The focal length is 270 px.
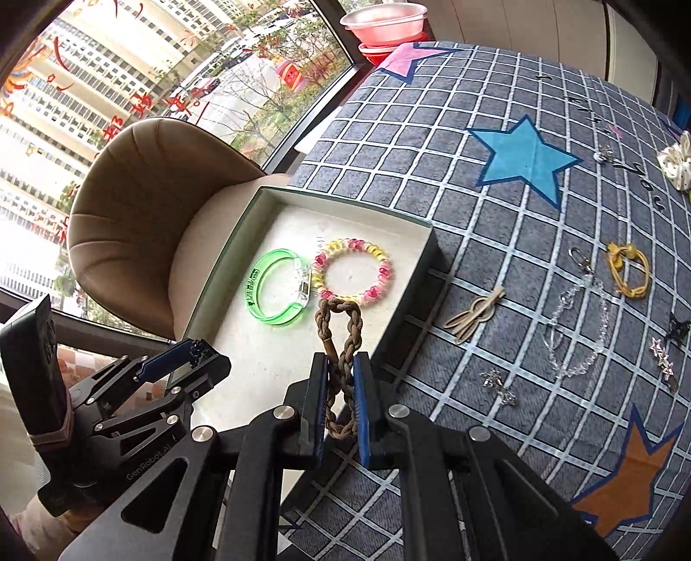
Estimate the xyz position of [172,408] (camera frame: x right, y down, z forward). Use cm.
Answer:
(-10.0, 6.8, 12.7)

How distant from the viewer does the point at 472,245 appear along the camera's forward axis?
197mm

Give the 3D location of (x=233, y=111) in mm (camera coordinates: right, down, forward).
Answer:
(-399, -702, 780)

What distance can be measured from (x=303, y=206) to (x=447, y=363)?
0.709 ft

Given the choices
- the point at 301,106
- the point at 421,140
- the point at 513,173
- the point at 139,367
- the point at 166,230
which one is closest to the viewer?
the point at 139,367

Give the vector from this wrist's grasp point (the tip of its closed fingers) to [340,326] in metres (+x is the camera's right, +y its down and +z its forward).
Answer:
(0.001, -0.010, 0.097)

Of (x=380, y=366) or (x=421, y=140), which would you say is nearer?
(x=380, y=366)

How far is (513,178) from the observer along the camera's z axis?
0.192 m

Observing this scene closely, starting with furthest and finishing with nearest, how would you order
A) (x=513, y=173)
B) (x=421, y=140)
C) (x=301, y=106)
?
(x=301, y=106), (x=421, y=140), (x=513, y=173)

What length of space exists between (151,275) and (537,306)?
819 mm

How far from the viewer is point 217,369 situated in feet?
0.571

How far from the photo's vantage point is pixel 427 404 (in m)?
0.180

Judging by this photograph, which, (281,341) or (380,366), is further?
(281,341)

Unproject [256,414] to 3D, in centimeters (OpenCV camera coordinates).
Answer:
(-8.2, 12.0, 23.9)

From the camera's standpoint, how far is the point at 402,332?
206 millimetres

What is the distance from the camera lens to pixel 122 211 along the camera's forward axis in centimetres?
52.5

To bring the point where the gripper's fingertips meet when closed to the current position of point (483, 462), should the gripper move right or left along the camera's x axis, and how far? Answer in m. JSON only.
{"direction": "right", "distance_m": 0.036}

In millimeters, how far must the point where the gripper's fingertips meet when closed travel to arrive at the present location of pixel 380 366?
85

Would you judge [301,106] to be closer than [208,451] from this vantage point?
No

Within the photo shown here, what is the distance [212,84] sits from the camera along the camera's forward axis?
647 mm

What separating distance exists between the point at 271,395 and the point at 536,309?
24.2 centimetres

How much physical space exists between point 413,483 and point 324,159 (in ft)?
1.097

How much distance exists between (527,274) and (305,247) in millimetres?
209

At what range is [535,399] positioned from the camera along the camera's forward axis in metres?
0.143

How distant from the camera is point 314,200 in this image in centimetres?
25.5

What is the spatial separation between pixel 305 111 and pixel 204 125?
49.9 centimetres

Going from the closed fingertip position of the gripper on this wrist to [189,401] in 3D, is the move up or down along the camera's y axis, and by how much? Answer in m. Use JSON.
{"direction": "down", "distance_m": 0.031}
